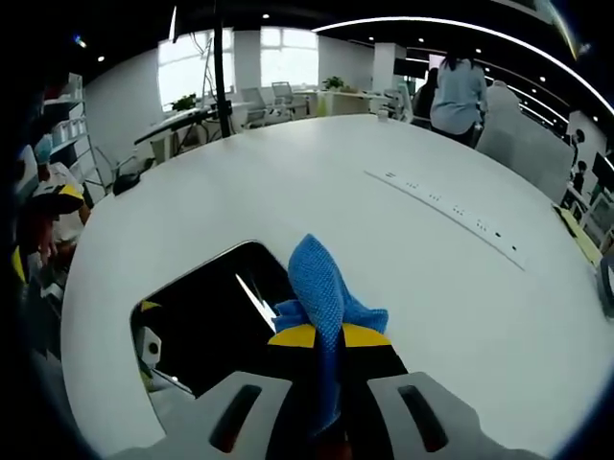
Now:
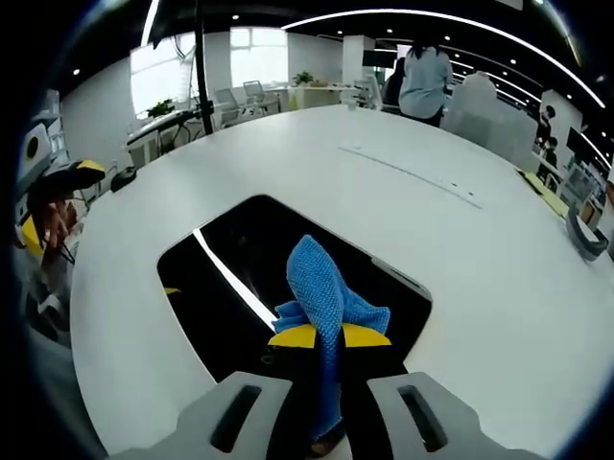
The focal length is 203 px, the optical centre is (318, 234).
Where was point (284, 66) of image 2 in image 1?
[314, 69]
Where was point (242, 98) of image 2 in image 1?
[270, 98]
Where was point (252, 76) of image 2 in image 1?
[282, 76]
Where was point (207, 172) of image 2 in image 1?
[205, 191]
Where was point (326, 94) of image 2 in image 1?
[356, 101]
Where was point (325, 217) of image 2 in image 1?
hidden
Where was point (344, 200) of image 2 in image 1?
[364, 261]
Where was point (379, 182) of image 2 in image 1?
[411, 231]
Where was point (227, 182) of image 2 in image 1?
[222, 210]
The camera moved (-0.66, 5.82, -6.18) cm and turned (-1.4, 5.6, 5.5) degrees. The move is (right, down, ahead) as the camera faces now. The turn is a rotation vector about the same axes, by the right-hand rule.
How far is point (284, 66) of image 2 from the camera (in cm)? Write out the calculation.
In image 1: (314, 69)
Lens distortion: too large to triangulate
Depth by eye ≈ 377.7 cm
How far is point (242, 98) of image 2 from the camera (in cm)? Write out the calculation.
In image 1: (270, 98)
Lens distortion: too large to triangulate
Depth by eye ≈ 303.2 cm
